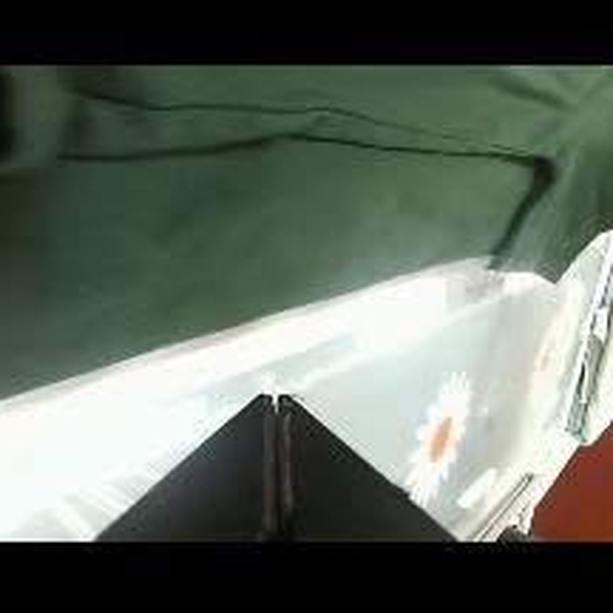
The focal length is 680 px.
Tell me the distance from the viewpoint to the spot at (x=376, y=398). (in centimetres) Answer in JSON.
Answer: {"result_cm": 40}
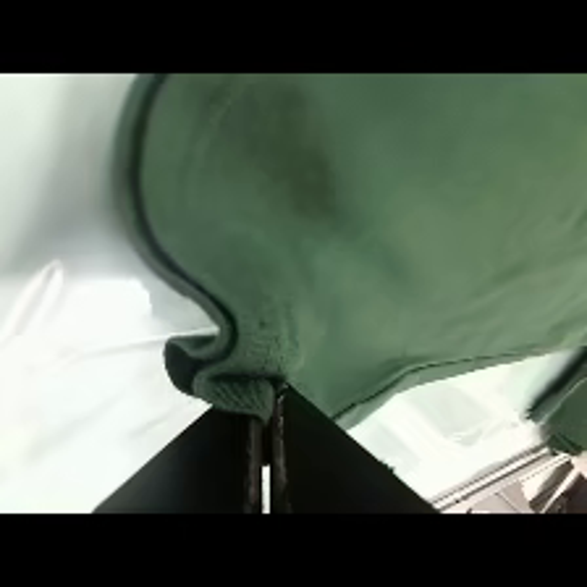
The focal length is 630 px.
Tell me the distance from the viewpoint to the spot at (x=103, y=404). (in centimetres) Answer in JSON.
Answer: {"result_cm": 19}
